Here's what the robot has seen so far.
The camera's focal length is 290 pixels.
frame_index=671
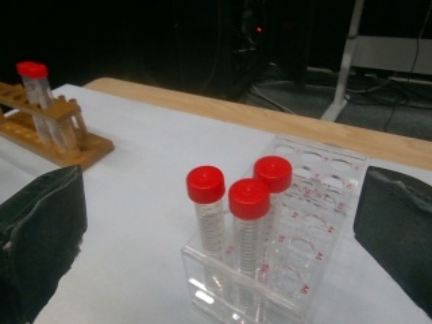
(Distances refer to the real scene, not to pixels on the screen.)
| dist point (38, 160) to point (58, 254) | 15.5 inches. |
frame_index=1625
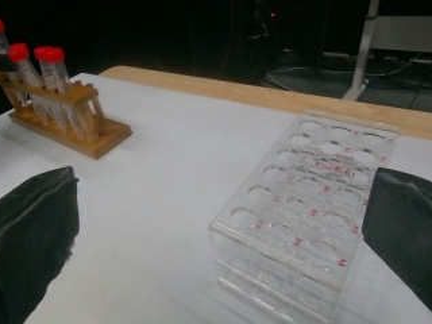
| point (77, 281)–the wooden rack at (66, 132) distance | 9.2 inches. |
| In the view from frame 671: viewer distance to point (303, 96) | 73.0 inches. |
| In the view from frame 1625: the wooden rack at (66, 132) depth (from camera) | 15.7 inches. |
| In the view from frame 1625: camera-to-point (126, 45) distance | 60.7 inches. |
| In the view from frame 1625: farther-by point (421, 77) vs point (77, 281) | 57.8 inches. |
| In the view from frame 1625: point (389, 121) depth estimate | 16.1 inches. |
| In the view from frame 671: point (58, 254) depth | 2.8 inches. |
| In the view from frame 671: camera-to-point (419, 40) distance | 54.1 inches. |
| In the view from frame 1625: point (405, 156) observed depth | 12.8 inches. |
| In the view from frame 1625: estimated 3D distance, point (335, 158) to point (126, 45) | 61.7 inches. |
